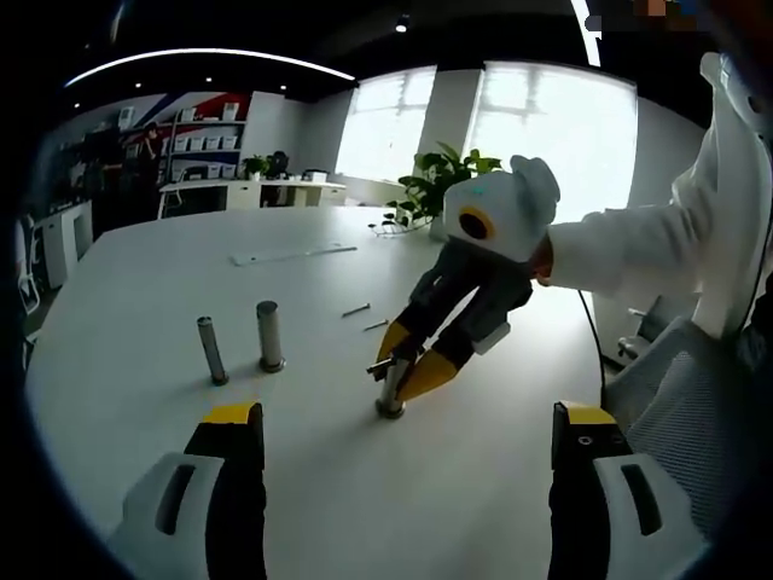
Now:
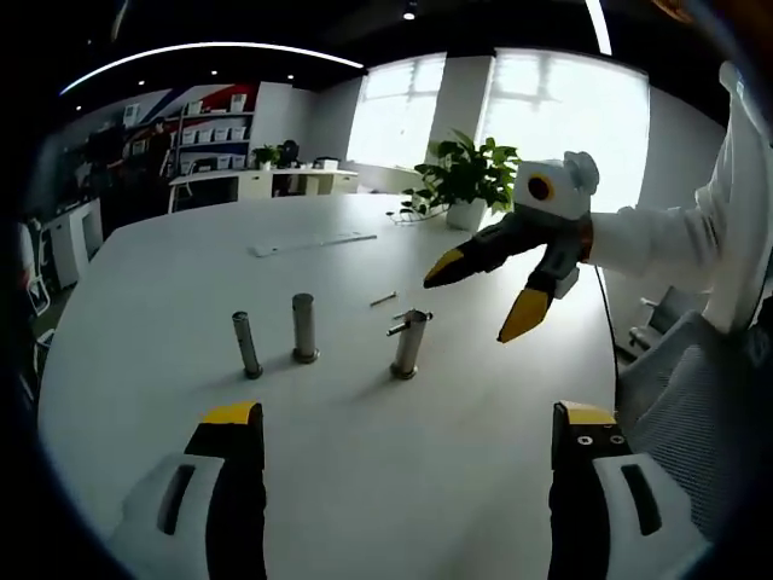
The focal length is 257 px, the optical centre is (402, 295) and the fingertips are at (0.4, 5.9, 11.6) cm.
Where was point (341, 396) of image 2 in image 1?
[305, 407]
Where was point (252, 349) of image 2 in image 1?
[217, 355]
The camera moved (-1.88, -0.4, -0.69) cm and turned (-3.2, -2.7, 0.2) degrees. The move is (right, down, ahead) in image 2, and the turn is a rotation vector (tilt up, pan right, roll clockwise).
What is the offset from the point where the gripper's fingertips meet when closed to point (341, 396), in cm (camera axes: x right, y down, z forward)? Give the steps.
Same point in image 1: (305, 407)
Lens distortion: too large to triangulate
Depth by eye ≈ 20.0 cm
Right of the camera ≈ -5.2 cm
Down from the camera ≈ 8.6 cm
From the fingertips = (right, down, depth) - fingertips = (-5.2, 8.6, 20.0) - (0.4, 5.9, 11.6) = (-5.6, 2.7, 8.4) cm
Is that point where the fingertips would close? no
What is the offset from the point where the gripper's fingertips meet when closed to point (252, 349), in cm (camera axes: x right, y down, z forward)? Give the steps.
Same point in image 1: (217, 355)
Lens distortion: too large to triangulate
Depth by eye ≈ 18.3 cm
Right of the camera ≈ -12.4 cm
Down from the camera ≈ 4.5 cm
From the fingertips = (right, down, depth) - fingertips = (-12.4, 4.5, 18.3) - (0.4, 5.9, 11.6) = (-12.8, -1.4, 6.7) cm
Is that point where the fingertips would close? no
